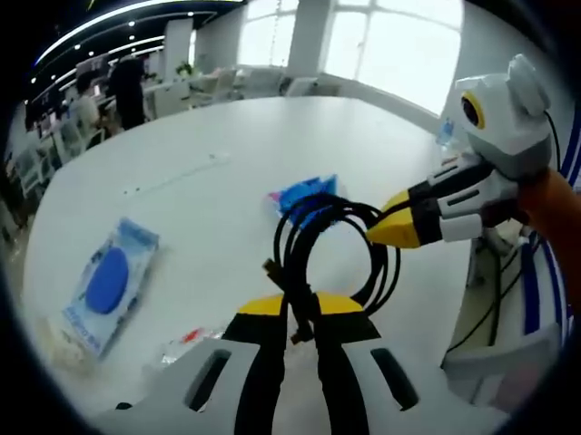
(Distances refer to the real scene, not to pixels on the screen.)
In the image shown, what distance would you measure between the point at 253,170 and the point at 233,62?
451.3 cm

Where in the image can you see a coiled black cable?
(291, 250)

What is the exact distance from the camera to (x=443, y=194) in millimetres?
128

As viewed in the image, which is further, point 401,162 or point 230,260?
point 401,162

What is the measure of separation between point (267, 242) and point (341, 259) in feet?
0.358

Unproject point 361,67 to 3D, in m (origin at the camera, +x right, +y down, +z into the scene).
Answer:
(0.782, -1.784, 1.789)

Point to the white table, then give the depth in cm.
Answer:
[209,217], 28.4 cm

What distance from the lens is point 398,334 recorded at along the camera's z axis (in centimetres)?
18.4

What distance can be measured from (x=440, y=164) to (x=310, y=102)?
2.655 ft

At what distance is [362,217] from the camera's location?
163 mm

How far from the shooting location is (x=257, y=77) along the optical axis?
80.41 inches

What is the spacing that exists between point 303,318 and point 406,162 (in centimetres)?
63.9

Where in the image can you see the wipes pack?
[103,281]

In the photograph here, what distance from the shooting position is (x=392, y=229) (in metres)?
0.130

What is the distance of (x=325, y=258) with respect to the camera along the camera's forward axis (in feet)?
0.862

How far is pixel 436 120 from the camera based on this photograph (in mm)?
1475

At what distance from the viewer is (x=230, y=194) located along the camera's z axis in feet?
1.087

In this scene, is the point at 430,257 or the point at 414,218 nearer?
the point at 414,218

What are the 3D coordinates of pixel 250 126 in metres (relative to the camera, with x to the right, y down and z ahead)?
(-0.163, -0.289, 0.592)

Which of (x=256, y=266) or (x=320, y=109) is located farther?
(x=320, y=109)

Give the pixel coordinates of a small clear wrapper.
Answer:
[182, 343]
